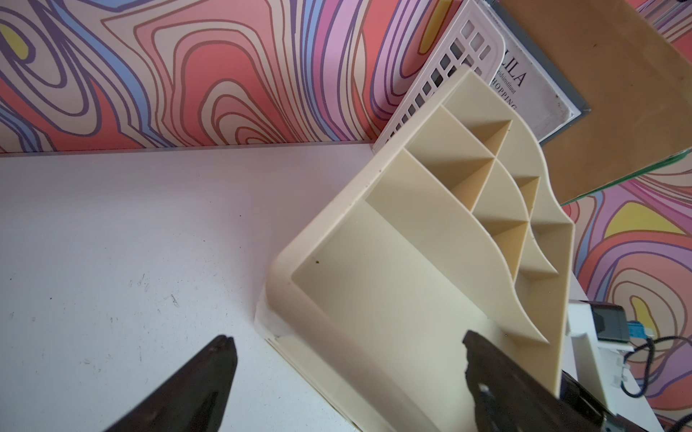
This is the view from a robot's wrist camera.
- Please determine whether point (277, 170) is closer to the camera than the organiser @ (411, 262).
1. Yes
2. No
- 2
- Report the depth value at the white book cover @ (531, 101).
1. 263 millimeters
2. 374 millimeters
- 1
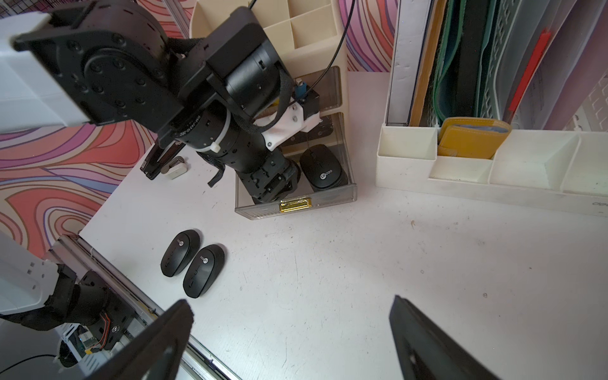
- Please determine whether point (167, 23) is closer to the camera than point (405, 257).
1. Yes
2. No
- 2
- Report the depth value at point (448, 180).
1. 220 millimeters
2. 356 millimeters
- 2
